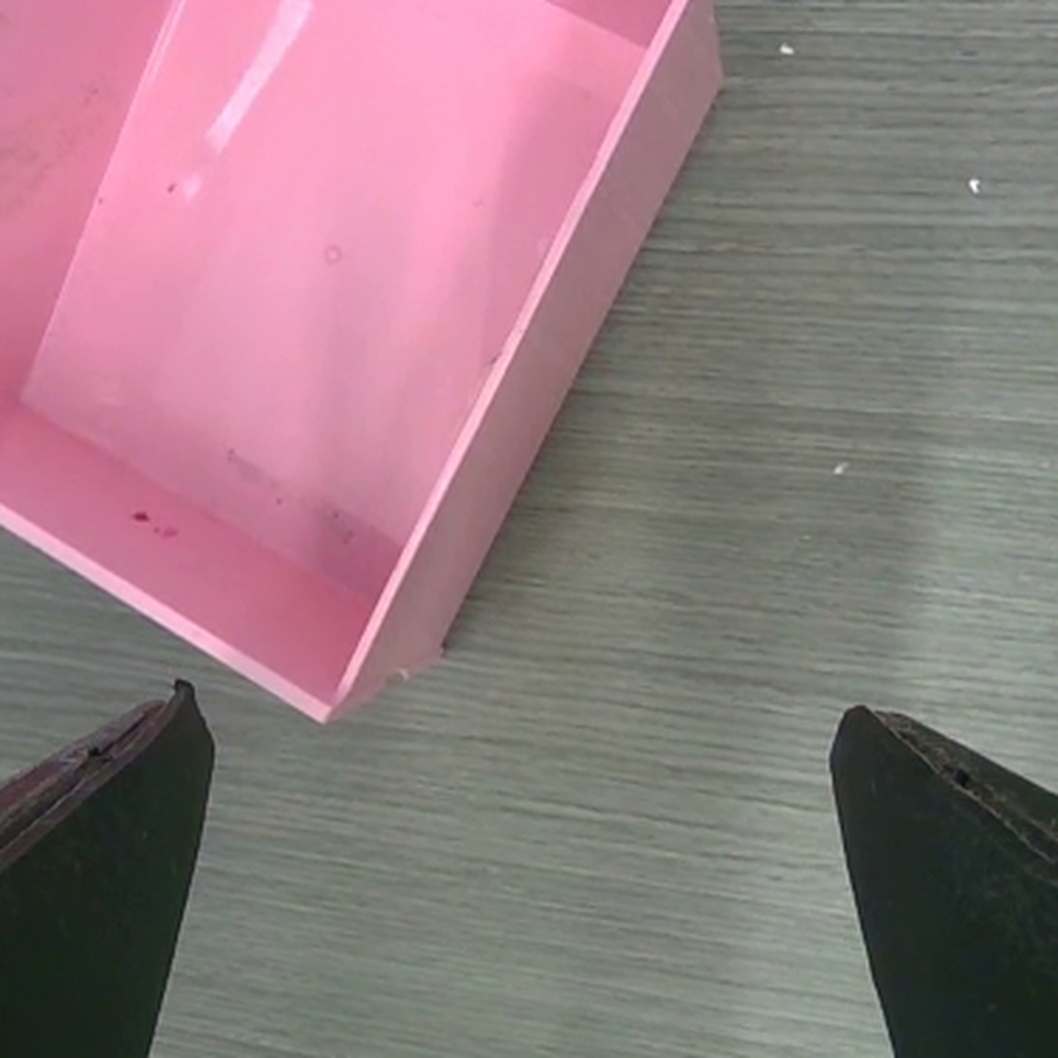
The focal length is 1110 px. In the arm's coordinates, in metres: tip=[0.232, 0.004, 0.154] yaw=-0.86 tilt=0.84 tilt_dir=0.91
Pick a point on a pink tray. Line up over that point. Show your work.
Pink tray: pixel (258, 213)
Going straight down, the gripper lands at: (653, 634)
Error right in the image: about -0.106 m
Error up in the image: about 0.112 m
Image right, in the arm's axes = (cos(yaw), sin(yaw)) = (cos(-0.86), sin(-0.86)) = (0.652, -0.758)
Image up, in the arm's axes = (-sin(yaw), cos(yaw)) = (0.758, 0.652)
Move = error right * image right + error up * image up = -0.106 * (0.652, -0.758) + 0.112 * (0.758, 0.652) = (0.016, 0.153) m
Target = tip + move = (0.232, 0.004) + (0.016, 0.153) = (0.248, 0.157) m
Length of the move = sqrt(0.016^2 + 0.153^2) = 0.154 m
Lined up to begin with (within 0.02 m)? 0.154 >= 0.02, so no
